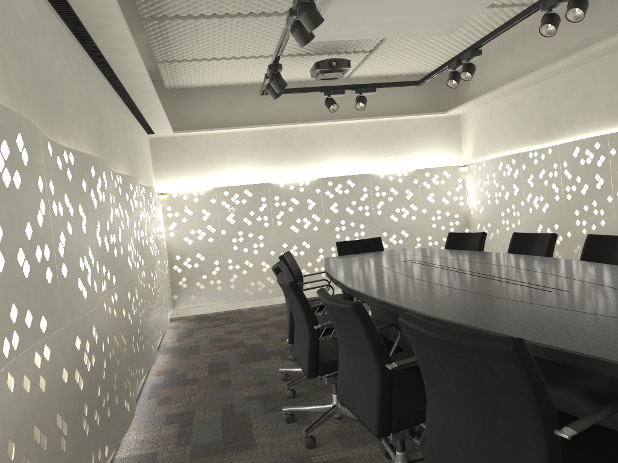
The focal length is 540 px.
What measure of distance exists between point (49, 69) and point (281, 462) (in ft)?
6.20

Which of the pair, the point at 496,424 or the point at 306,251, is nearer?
the point at 496,424

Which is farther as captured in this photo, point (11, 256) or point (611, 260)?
point (611, 260)

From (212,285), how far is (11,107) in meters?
4.41

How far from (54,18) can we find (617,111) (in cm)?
390

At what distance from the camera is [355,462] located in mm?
2219

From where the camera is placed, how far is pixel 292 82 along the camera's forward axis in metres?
6.21

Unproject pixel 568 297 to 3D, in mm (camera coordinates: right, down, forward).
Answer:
(928, 236, 1911)

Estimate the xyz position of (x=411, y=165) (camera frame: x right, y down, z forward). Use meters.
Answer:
(1.24, -0.80, 6.49)

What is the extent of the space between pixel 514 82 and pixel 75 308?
4366 millimetres

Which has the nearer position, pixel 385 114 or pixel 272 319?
pixel 272 319

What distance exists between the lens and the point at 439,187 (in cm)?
641

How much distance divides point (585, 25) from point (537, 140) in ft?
3.70

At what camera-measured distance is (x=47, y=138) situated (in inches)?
73.7

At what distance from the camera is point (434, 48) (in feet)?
17.1

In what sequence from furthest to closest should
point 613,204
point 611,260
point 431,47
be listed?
1. point 431,47
2. point 613,204
3. point 611,260

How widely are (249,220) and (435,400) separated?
4724 mm

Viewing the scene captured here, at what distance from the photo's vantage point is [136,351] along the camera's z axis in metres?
3.20

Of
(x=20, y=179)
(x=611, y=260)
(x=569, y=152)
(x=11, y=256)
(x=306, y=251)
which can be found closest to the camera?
(x=11, y=256)

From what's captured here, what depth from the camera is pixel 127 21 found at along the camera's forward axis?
13.7ft

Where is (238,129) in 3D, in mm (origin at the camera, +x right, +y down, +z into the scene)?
(-788, -1130, 5945)

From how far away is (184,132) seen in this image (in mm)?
5774

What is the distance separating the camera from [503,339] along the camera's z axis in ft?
3.68
